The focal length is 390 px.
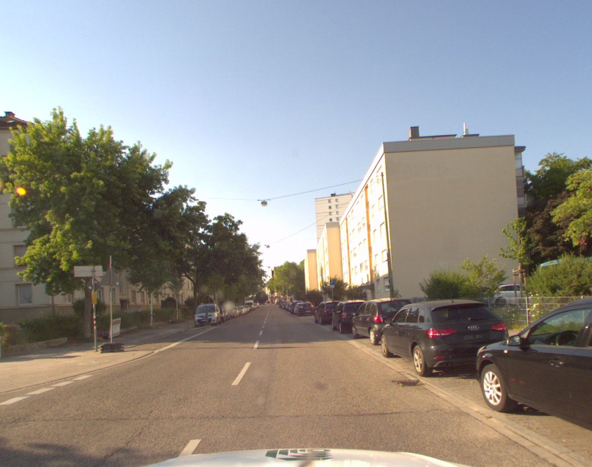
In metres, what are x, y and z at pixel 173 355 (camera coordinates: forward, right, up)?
(12.52, -4.05, -3.96)

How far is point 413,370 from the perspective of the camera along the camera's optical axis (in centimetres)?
839

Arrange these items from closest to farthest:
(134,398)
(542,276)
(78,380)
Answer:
1. (134,398)
2. (78,380)
3. (542,276)

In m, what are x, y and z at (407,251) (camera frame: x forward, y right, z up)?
(37.80, 10.54, -1.76)

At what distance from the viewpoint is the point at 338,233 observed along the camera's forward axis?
250ft

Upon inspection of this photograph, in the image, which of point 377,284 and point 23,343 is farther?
point 377,284

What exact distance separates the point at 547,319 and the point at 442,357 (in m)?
2.97

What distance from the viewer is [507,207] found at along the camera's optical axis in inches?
1516

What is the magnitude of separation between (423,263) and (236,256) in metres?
19.6

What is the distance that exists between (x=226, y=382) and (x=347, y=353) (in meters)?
5.10

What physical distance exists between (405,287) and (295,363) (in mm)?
29223

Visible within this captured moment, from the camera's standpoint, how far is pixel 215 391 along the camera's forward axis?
266 inches

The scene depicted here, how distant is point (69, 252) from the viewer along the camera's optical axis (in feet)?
55.9

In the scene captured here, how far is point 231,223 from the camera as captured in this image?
46878 millimetres

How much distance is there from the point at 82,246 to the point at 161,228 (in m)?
4.02

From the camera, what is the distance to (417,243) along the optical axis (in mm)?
37971

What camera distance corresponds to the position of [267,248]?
185 ft

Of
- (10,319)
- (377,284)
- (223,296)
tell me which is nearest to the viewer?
(10,319)

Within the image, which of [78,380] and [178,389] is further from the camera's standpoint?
[78,380]

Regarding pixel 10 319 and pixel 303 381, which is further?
pixel 10 319

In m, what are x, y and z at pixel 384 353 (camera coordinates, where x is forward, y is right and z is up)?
(10.25, 2.37, -3.17)

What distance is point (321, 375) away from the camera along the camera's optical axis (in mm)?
8171

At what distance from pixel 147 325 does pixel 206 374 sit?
78.8 ft
